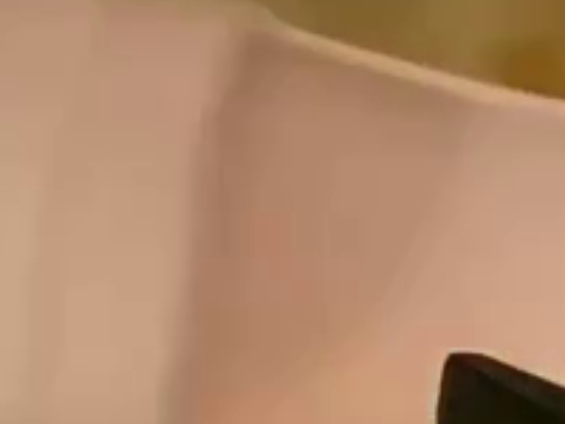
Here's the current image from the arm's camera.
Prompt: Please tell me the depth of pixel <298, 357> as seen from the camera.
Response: 8.8 inches

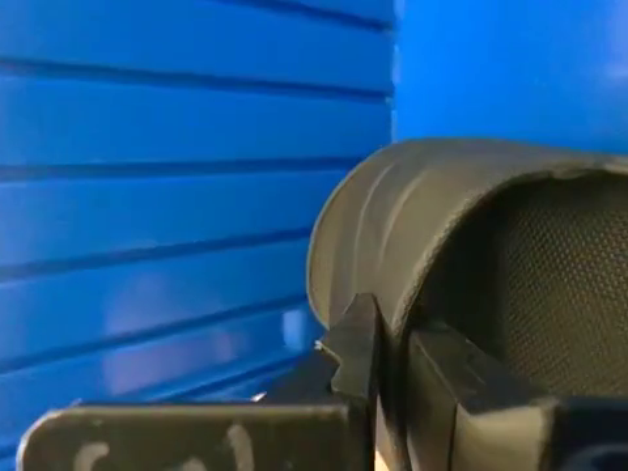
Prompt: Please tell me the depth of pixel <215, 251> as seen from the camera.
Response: 7.1 inches

